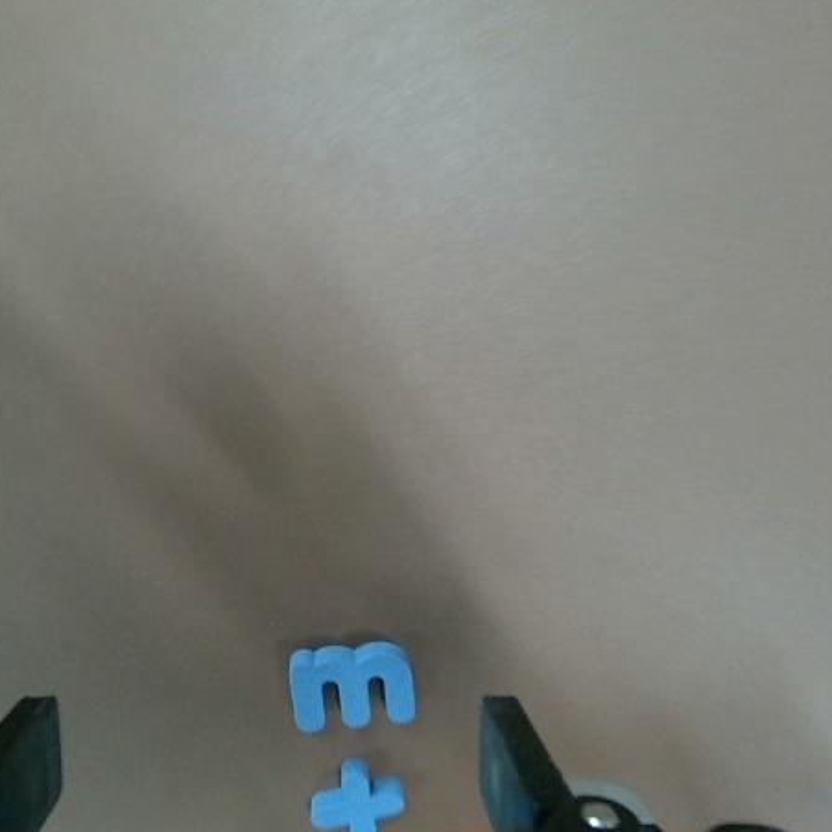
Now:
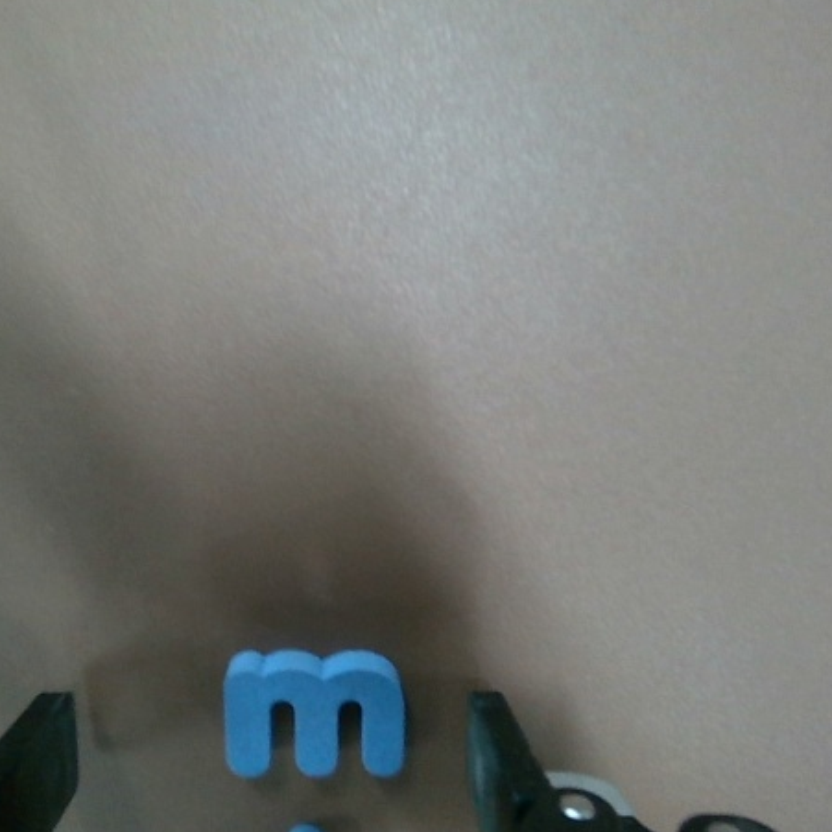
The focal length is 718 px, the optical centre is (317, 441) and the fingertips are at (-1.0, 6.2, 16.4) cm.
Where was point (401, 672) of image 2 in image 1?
[409, 653]
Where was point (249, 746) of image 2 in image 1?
[310, 712]
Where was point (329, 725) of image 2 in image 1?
[362, 693]
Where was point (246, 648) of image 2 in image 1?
[300, 646]
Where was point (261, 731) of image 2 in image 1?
[317, 702]
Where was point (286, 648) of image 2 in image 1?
[329, 644]
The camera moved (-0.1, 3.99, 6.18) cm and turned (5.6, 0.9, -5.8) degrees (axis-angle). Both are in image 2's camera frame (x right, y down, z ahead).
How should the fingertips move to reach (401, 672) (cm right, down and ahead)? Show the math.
Match in image 1: (409, 653)
Lens distortion: small
Without the rotation = (409, 653) rotated by (-5.6, -0.9, 5.8) degrees = (374, 739)
Parallax in y = 739 - 672 = 67 px
Pixels from centre = 739 - 441 = 298 px
Depth = (focal length * move down - pixels from centre * move ahead) / parallax = (718 * 3.99 - 298 * 6.18) / 67 = (2864.82 - 1841.64) / 67 = 1023.18 / 67 = 15.3 cm
Right of the camera = (x - centre x) * depth / focal length = (401 - 317) * 15.3 / 718 = 1.8 cm
Down from the camera = (y - centre y) * depth / focal length = (672 - 441) * 15.3 / 718 = 4.9 cm
Offset = (right, down, depth) - fingertips = (1.8, 4.9, 15.3) - (-1.0, 6.2, 16.4) = (2.8, -1.3, -1.1) cm
Would closing now pinch that exact spot? maybe
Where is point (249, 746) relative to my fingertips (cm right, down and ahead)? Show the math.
Match in image 1: (310, 712)
Lens distortion: small
Without the rotation = (310, 712) rotated by (-5.6, -0.9, 5.8) degrees = (266, 793)
Parallax in y = 793 - 746 = 47 px
Pixels from centre = 793 - 441 = 352 px
Depth = (focal length * move down - pixels from centre * move ahead) / parallax = (718 * 3.99 - 352 * 6.18) / 47 = (2864.82 - 2175.36) / 47 = 689.46 / 47 = 14.7 cm
Right of the camera = (x - centre x) * depth / focal length = (249 - 317) * 14.7 / 718 = -1.4 cm
Down from the camera = (y - centre y) * depth / focal length = (746 - 441) * 14.7 / 718 = 6.2 cm
Offset = (right, down, depth) - fingertips = (-1.4, 6.2, 14.7) - (-1.0, 6.2, 16.4) = (-0.4, 0.0, -1.7) cm
Would closing now pinch that exact spot? yes
